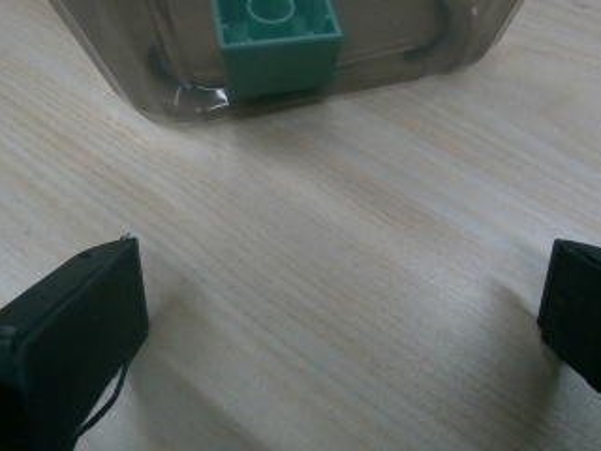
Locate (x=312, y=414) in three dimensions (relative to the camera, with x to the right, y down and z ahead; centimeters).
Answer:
(0.3, 4.1, 8.8)

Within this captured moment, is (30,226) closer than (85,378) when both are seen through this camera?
No

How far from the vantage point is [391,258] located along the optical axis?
104 mm

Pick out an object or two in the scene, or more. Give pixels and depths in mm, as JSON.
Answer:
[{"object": "green block", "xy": [277, 44], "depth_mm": 103}]

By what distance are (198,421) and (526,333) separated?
0.255 feet

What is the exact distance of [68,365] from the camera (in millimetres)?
61

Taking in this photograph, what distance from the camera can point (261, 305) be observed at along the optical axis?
99 millimetres

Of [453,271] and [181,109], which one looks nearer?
[453,271]

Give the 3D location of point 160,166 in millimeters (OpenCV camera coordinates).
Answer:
(-40, -17, 119)

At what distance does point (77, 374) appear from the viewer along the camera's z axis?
6.3cm

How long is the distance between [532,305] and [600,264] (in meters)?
0.032

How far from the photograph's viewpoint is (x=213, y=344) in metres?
0.095

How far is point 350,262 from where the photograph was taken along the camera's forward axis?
0.104 meters

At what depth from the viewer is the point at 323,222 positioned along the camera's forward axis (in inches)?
4.30

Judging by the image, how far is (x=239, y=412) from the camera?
0.089m

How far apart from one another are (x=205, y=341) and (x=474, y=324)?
0.209ft

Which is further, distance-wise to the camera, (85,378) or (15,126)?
(15,126)

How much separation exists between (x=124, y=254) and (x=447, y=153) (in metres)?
0.091
